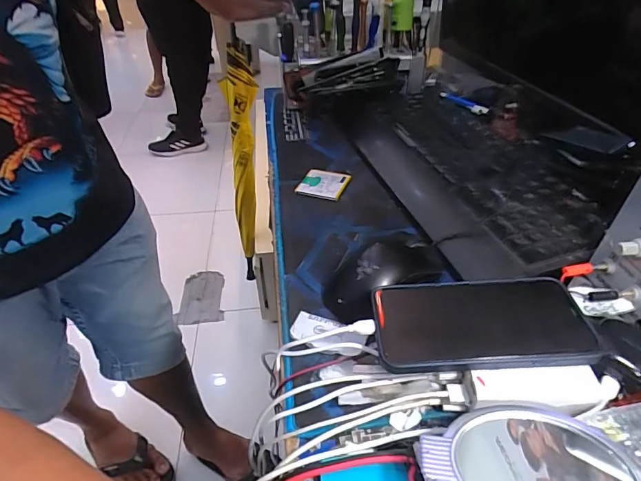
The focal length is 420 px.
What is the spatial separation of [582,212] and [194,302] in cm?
132.7

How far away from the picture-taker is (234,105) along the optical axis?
111.8 cm

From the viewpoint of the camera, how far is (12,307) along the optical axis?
0.625 m

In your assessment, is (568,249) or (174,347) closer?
(568,249)

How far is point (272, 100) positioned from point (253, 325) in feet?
2.847

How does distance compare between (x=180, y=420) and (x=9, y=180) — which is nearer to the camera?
(x=9, y=180)

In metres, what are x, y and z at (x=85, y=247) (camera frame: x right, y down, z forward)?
(-0.356, 0.011, 0.630)

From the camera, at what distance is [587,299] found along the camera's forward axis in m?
0.354

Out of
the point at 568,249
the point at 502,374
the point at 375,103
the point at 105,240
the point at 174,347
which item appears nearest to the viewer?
the point at 502,374

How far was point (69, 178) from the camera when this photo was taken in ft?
1.724

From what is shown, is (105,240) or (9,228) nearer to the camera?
(9,228)

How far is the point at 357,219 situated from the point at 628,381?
11.80 inches

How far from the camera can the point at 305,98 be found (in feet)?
2.359

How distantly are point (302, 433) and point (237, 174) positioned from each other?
984 mm

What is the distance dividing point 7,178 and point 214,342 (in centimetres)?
107.2

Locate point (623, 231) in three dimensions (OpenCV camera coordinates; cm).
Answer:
(26.5, -0.8, 36.4)

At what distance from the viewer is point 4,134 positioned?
0.448 metres

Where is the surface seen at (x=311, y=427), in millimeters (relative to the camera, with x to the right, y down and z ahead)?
(-6, 136, 303)

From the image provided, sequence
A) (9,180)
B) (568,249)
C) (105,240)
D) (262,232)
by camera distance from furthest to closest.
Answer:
(262,232) > (105,240) > (9,180) > (568,249)

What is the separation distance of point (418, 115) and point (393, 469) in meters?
0.561

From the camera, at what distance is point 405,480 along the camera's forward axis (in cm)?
27.0

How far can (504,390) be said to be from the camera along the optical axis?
0.294m

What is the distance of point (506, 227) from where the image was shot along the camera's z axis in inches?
17.24
